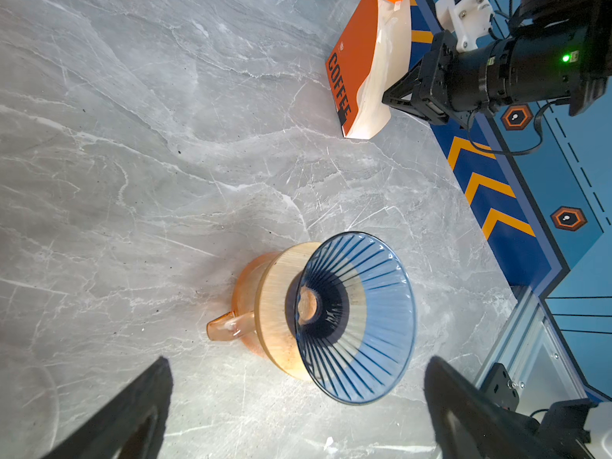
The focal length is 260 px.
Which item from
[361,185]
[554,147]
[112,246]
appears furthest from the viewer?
[554,147]

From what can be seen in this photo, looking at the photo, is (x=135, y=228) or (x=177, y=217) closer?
(x=135, y=228)

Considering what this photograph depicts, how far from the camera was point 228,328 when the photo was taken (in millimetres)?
198

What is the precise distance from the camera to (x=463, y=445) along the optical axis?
8.2cm

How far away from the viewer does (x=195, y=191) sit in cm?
28.1

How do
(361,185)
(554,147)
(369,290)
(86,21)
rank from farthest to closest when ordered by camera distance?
(554,147)
(361,185)
(86,21)
(369,290)

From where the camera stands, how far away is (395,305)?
0.20m

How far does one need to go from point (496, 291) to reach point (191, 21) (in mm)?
655

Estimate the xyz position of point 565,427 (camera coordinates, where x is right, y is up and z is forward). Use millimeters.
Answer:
(298, -212, 312)

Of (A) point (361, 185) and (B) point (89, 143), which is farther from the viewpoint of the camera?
(A) point (361, 185)

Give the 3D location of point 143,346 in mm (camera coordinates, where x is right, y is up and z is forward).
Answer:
(-145, -97, 232)

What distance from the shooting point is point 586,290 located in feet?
1.68

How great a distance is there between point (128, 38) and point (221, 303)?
0.29 metres

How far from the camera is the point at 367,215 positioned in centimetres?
39.7

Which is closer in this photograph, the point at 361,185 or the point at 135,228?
the point at 135,228

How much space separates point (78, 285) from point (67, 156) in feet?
0.36

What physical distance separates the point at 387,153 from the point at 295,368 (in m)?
0.37

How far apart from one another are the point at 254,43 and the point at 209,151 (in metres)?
0.18

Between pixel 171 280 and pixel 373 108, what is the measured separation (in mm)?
325

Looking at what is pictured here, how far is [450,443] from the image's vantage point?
0.276ft

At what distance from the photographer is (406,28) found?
338 millimetres

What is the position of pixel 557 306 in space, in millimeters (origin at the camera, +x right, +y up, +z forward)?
(524, -150, 562)

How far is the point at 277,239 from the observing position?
31.6 cm
